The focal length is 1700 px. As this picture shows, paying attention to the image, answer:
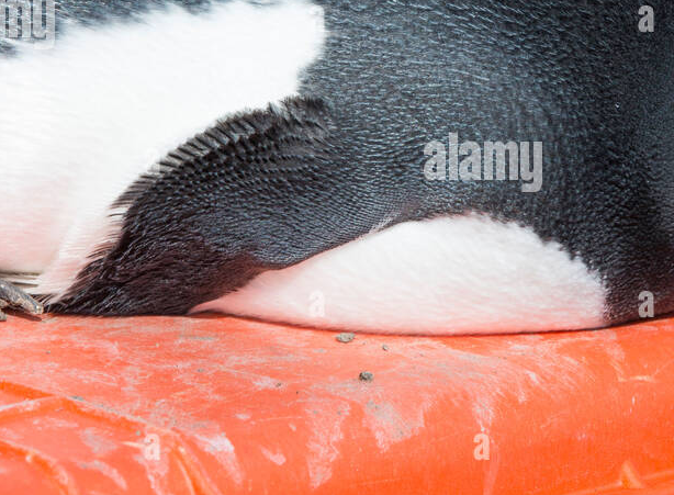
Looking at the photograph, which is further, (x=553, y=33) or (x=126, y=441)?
(x=553, y=33)

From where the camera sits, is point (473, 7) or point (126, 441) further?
point (473, 7)

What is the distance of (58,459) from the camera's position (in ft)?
4.53

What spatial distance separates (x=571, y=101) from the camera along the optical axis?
5.62 ft

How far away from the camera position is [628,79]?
1756 mm

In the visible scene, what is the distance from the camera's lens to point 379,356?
1689mm

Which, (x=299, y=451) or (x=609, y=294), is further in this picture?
(x=609, y=294)

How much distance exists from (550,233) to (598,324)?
0.14 meters

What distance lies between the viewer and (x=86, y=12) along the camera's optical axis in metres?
1.64

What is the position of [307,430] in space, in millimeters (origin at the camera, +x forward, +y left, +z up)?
(1493, 25, -159)

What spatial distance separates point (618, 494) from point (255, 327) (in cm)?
41

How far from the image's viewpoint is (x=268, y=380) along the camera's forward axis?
1.59 meters

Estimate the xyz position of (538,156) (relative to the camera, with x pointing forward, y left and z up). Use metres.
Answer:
(1.70, -0.20, 0.09)

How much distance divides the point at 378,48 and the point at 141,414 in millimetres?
432

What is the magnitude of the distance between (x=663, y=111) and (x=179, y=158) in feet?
1.67

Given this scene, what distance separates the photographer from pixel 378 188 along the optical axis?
166 cm

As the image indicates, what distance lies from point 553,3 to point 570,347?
0.36m

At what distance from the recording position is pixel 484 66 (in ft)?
5.53

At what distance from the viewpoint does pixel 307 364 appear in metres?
1.65

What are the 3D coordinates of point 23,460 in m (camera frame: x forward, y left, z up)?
(1.38, 0.25, -0.17)

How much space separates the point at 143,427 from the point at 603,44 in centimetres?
64
